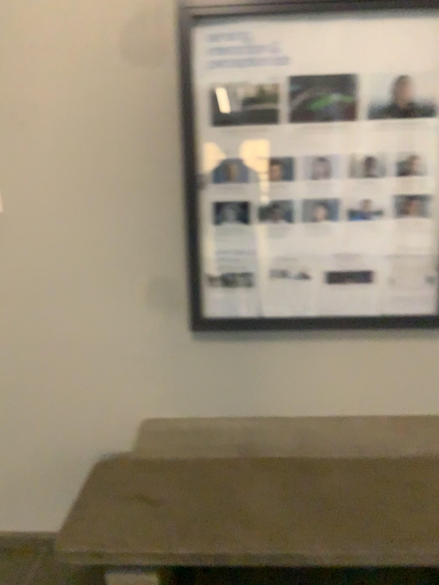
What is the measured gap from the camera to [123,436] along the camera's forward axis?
205 cm

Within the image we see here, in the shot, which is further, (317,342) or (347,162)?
(317,342)

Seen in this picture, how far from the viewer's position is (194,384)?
199 centimetres

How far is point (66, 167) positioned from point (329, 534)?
1.52 metres

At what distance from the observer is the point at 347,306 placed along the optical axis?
1826 millimetres

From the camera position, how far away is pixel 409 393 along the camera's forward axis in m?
1.95

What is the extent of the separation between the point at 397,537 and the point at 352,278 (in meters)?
0.85

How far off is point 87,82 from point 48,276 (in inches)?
28.4

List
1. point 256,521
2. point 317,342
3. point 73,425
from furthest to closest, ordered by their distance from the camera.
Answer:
point 73,425, point 317,342, point 256,521

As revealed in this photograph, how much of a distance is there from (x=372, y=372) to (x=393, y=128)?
91 cm

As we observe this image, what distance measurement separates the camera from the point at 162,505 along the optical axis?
1.71 metres

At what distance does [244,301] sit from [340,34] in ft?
3.16

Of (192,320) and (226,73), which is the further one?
(192,320)

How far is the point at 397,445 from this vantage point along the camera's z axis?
1939mm

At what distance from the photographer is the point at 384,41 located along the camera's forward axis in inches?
62.9

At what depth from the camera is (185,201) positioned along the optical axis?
1822 millimetres

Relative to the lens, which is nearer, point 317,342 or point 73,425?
point 317,342

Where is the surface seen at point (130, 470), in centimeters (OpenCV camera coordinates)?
(-34, 71, 191)

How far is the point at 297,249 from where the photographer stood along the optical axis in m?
1.81

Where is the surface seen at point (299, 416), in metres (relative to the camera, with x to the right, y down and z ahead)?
(0.32, 0.52, 1.98)

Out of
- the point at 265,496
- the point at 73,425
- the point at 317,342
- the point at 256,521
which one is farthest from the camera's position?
the point at 73,425

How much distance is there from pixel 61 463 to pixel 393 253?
159 cm

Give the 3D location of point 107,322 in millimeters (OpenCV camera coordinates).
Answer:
(-433, 141, 1938)
